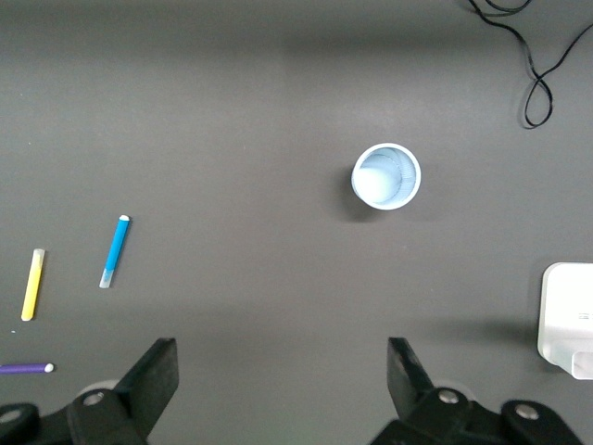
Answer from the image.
Query: Depth difference? the surface at (501, 204) vs. the surface at (465, 416). Give it in millimeters.
Result: The surface at (501, 204) sits 477 millimetres further back.
Query: Any idea how far the surface at (501, 204) is from the surface at (485, 200)? Give it in millimeters.
Result: It's about 26 millimetres.
Query: camera to the surface at (485, 200) distance pls
Give it in millimeters.
Result: About 575 millimetres from the camera.
